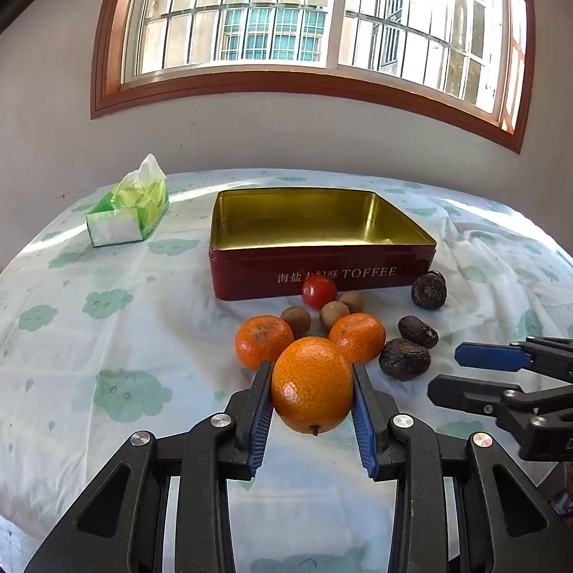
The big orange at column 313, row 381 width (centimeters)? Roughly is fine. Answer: 3 cm
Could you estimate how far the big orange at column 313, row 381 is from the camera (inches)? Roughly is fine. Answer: 4 in
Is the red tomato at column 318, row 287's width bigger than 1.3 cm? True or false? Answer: true
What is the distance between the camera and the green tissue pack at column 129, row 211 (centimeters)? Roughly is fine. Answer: 29 cm
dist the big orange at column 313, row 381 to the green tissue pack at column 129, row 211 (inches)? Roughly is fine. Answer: 13 in
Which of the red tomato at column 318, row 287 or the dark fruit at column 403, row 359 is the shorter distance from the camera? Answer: the dark fruit
